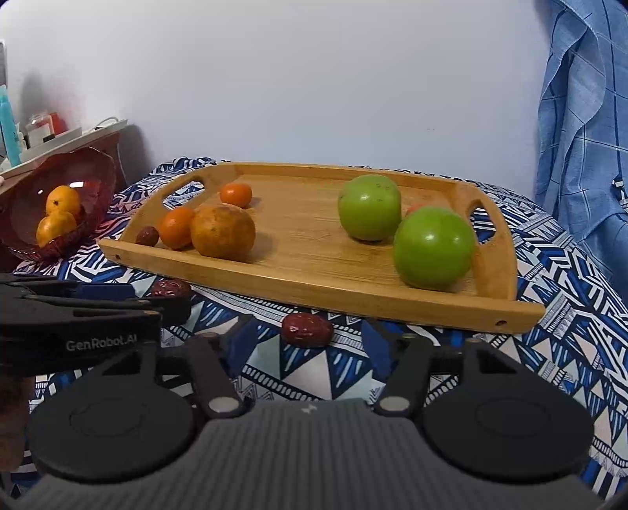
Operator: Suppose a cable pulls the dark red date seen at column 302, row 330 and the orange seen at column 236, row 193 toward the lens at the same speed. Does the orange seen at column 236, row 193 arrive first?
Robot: No.
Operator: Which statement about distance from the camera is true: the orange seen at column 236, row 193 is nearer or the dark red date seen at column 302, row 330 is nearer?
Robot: The dark red date is nearer.
